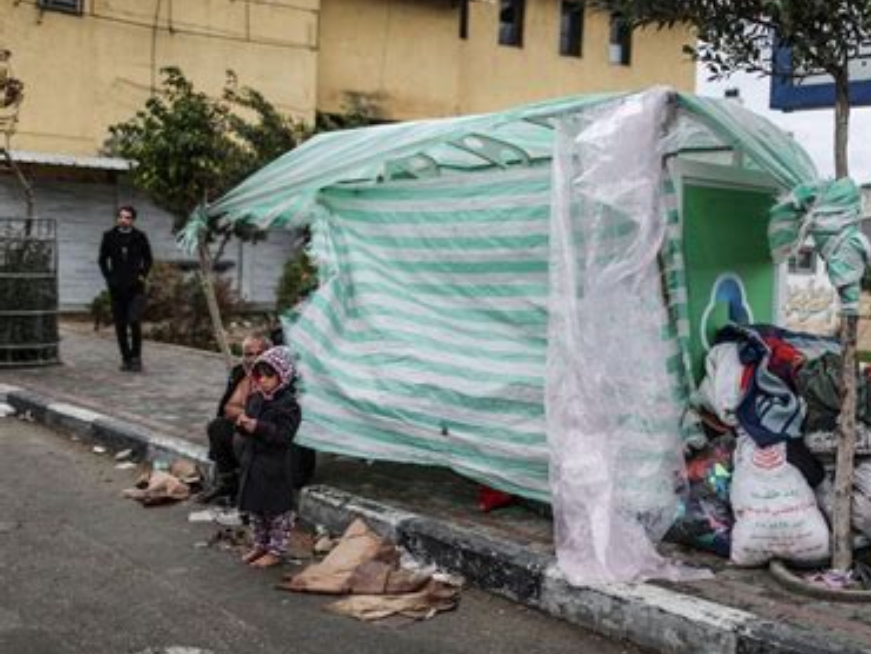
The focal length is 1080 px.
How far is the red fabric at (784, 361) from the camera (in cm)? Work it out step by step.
Edges: (764, 335), (795, 390)
Actual size ~ 33.9 cm
Apparent size = sqrt((795 - 764)**2 + (390 - 335)**2) = 63 px
Distance = focal length * actual size / apparent size = 1080 * 33.9 / 63 = 581.1 cm
